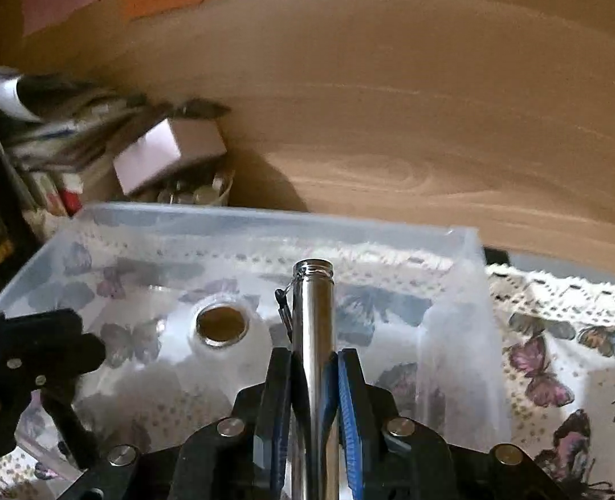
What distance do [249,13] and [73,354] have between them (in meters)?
0.26

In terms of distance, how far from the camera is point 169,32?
0.828 ft

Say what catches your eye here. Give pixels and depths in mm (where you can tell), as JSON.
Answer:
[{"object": "clear plastic bin", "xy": [457, 308]}, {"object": "silver metal cylinder", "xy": [314, 387], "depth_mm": 106}]

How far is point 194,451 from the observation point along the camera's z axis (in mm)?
66

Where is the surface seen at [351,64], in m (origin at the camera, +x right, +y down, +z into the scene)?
(0.033, -0.140, 0.238)

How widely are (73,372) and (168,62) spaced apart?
270 millimetres

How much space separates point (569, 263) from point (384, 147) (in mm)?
184

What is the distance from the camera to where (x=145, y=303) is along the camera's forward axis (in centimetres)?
24.1

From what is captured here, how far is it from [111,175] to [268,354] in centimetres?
21.7

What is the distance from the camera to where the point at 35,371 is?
105 mm

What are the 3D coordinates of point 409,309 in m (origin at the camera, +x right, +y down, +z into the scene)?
(0.067, 0.038, 0.223)

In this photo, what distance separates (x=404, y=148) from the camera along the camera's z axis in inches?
10.53

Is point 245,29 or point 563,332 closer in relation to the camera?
point 563,332

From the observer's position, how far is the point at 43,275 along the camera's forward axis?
18.0 cm

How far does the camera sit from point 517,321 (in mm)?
206

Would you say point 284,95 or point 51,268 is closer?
point 51,268

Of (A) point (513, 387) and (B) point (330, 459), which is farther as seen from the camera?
(A) point (513, 387)

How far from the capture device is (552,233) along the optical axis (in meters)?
0.26
